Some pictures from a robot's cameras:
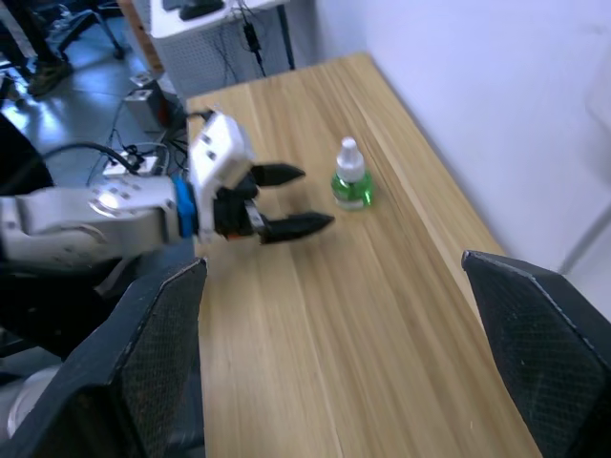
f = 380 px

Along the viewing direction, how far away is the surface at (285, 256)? Around 40.5 cm.
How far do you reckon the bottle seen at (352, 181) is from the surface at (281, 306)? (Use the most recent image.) About 14.7 cm.
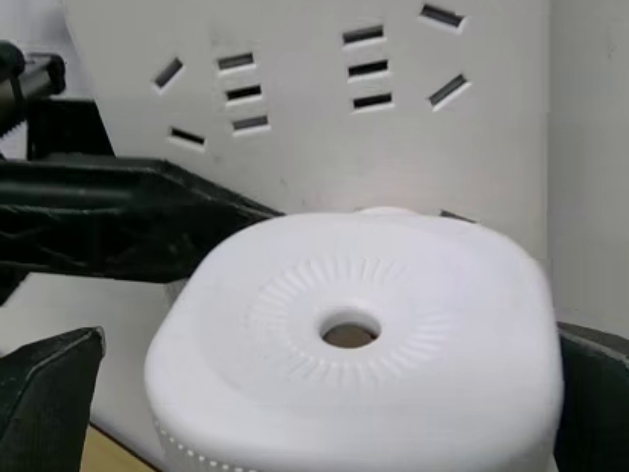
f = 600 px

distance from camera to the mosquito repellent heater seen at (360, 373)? Approximately 7.8 cm.
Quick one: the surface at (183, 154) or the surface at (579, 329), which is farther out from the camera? Farther: the surface at (183, 154)
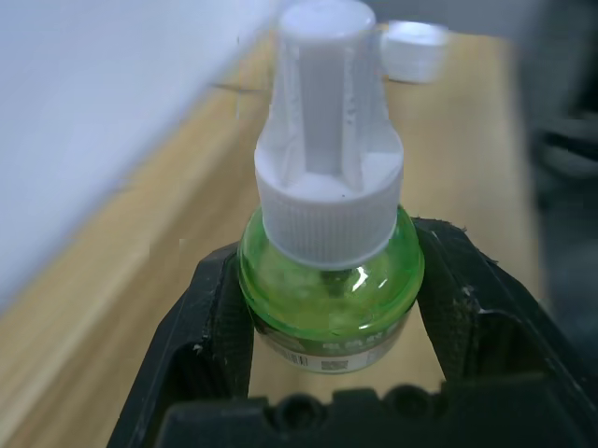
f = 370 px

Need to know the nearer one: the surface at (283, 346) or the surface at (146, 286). Looks like the surface at (283, 346).
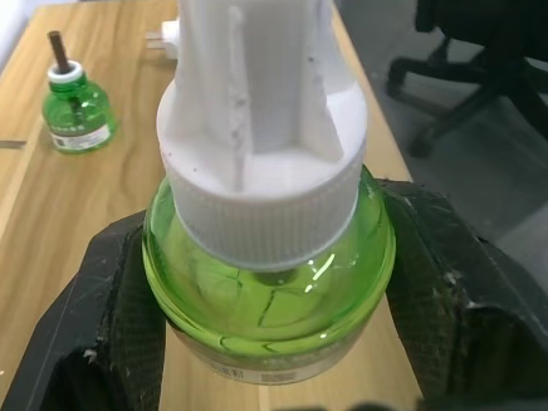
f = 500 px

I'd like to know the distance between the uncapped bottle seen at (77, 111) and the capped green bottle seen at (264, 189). About 28.8 cm, straight-line.
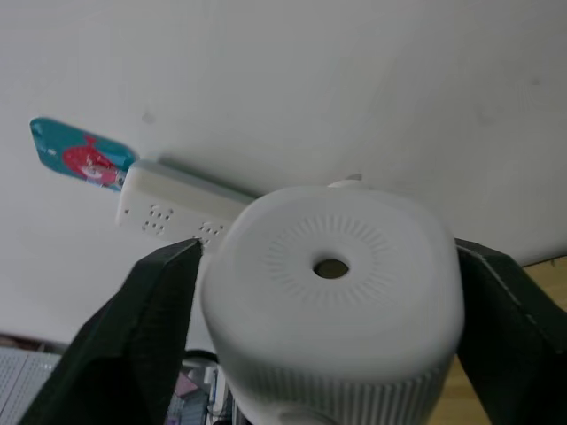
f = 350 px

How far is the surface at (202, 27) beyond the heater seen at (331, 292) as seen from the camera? By about 10.9 cm.
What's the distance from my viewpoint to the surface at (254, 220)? 8.8 cm or so.
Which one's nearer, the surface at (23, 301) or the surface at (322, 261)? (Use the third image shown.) The surface at (322, 261) is closest.
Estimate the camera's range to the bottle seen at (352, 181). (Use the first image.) Approximately 38.8 cm.
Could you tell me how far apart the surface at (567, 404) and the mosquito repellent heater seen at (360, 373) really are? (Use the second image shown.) Straight line: 3.3 cm.
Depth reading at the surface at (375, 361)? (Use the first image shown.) That's 32.5 cm.
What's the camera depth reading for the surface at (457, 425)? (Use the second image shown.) 7.0 cm.
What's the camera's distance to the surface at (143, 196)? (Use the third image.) It's about 29.8 cm away.
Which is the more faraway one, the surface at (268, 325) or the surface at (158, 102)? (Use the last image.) The surface at (158, 102) is further away.
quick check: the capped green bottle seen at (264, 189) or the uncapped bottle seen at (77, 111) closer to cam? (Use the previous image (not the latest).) The capped green bottle is closer to the camera.
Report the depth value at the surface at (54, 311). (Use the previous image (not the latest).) It's roughly 6.7 cm from the lens.
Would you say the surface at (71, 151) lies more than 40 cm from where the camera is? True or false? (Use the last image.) False.
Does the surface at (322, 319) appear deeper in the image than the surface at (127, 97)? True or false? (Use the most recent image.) False.
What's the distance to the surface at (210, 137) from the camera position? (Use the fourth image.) Estimated at 6.3 cm.
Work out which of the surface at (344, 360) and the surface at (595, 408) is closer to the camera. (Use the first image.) The surface at (595, 408) is nearer.
